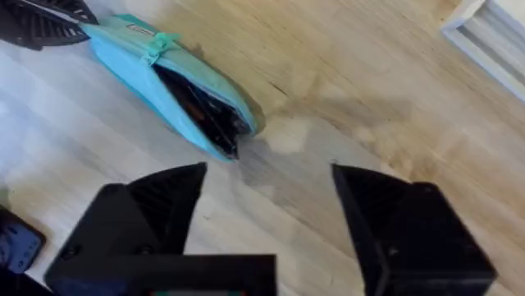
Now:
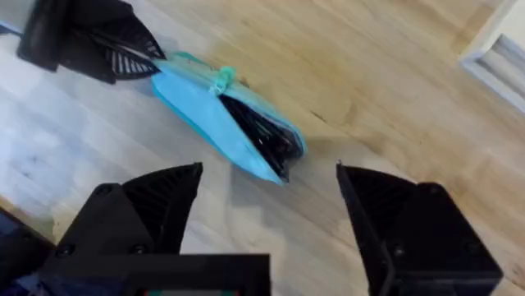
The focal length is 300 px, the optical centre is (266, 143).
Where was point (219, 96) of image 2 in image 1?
[153, 66]
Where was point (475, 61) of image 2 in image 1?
[457, 29]
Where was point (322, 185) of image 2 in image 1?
[281, 162]
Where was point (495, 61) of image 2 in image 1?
[480, 30]
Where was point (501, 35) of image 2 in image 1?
[487, 0]
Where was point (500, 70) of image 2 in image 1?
[486, 40]
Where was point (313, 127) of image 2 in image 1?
[273, 101]
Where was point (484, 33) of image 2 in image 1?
out of view
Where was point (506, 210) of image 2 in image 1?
[476, 194]
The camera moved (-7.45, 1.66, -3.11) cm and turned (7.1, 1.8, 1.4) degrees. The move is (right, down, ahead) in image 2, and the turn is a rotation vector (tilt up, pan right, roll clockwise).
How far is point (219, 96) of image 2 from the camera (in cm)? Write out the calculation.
Match in image 1: (153, 66)
Lens distortion: small
Without the rotation = (153, 66) rotated by (-7.1, -1.8, -1.4) degrees = (143, 107)
Disparity in x = 143 − 219 = -76 px
Pixels from centre = 143 − 266 = -123 px
Depth = (focal length × move right − pixels from centre × move ahead) / disparity = (300 × (-7.45) − (-123) × (-3.11)) / (-76) = (-2235 − 382.53) / (-76) = -2617.53 / (-76) = 34.4 cm
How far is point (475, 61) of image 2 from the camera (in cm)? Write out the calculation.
Match in image 1: (457, 29)
Lens distortion: small
Without the rotation = (457, 29) rotated by (-7.1, -1.8, -1.4) degrees = (435, 67)
Disparity in x = 435 − 475 = -40 px
Pixels from centre = 435 − 266 = 169 px
Depth = (focal length × move right − pixels from centre × move ahead) / disparity = (300 × (-7.45) − 169 × (-3.11)) / (-40) = (-2235 − (-525.59)) / (-40) = -1709.41 / (-40) = 42.7 cm
